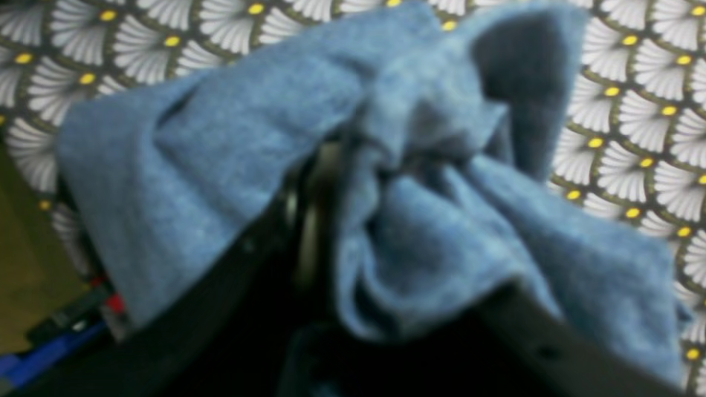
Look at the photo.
**Question:** Which is the closer of the two, the spot at pixel [329, 102] or the spot at pixel [120, 64]?
**Answer:** the spot at pixel [329, 102]

**Question:** Distance of the spot at pixel [151, 251] from the lens?
**Answer:** 5.8 inches

**Question:** Tell me the distance from the viewpoint to the spot at pixel [52, 117].
**Answer:** 6.9 inches

**Question:** Please report the distance between the lens and the spot at pixel [223, 142].
**Answer:** 5.8 inches

**Question:** Estimate how far from the lens the spot at pixel [578, 177] is.
**Answer:** 7.6 inches

**Question:** Depth reading at the spot at pixel [203, 332]?
**Answer:** 2.4 inches

